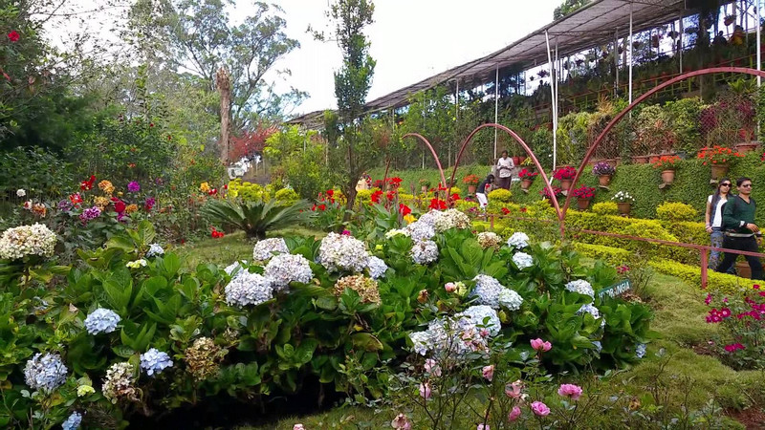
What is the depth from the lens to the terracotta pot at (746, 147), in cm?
724.2
